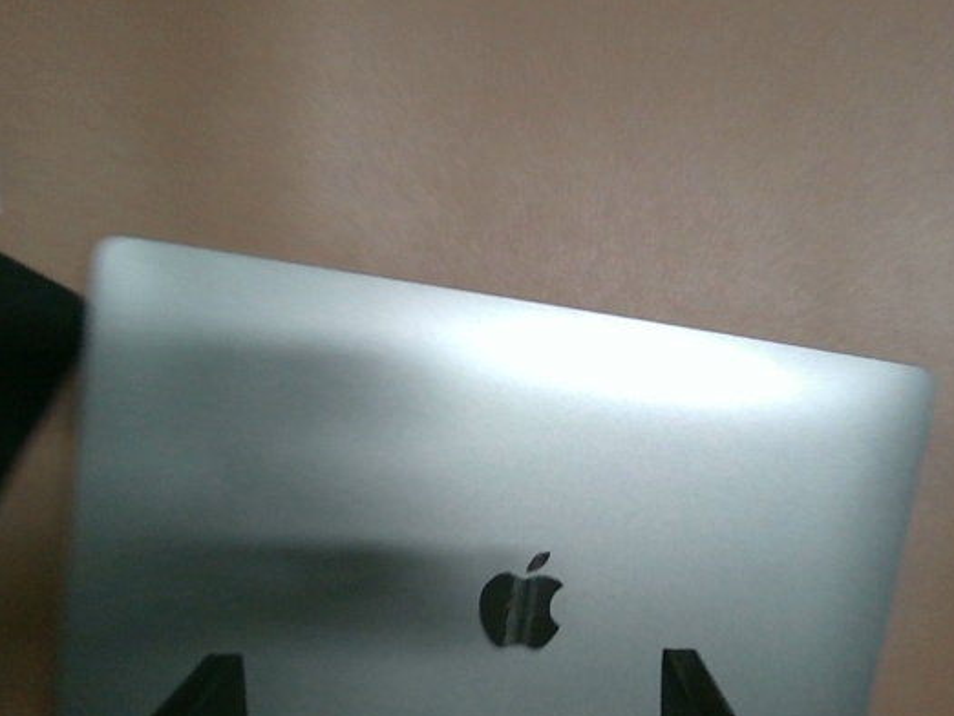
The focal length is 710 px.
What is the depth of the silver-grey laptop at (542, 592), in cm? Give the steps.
Real span ~ 30.4 cm
Edges: (78, 517), (877, 646)
Span in pixels = sqrt((877 - 78)**2 + (646 - 517)**2) = 809 px
Depth = focal length * real span / span in pixels = 710 * 30.4 / 809 = 26.7 cm
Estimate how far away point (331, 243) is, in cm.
24.1
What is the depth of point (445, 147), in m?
0.244
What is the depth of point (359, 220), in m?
0.242
